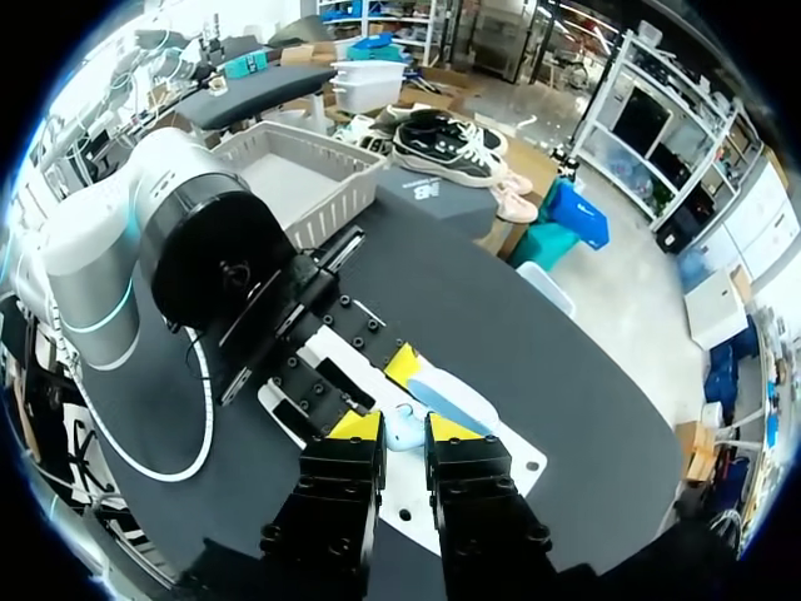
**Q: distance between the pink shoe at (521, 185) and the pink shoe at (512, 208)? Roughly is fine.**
15 cm

